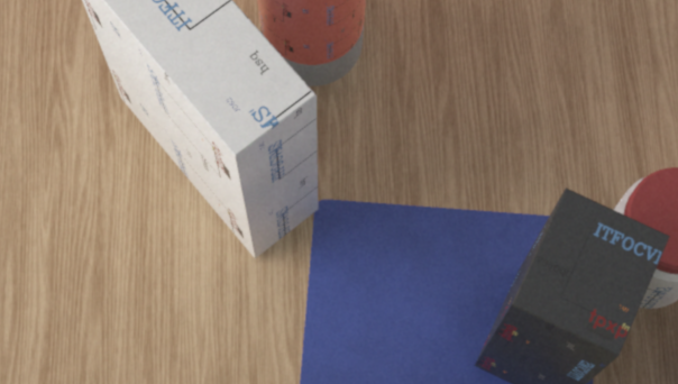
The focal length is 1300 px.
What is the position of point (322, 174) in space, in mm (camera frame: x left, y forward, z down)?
(12, 948, -13)

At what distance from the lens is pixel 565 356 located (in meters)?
0.769

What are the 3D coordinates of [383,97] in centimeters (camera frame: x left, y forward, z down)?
(-3.3, 96.7, -7.1)

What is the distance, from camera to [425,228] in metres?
0.936

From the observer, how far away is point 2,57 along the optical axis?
97.4cm

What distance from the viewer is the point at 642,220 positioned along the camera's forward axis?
830mm

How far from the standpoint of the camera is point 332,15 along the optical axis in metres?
0.860

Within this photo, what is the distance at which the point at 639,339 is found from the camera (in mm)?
913

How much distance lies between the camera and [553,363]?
2.609 ft

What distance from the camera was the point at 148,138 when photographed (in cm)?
95.5

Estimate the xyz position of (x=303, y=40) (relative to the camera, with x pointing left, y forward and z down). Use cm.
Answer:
(2.4, 89.3, -10.4)

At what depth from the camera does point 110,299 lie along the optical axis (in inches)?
36.15
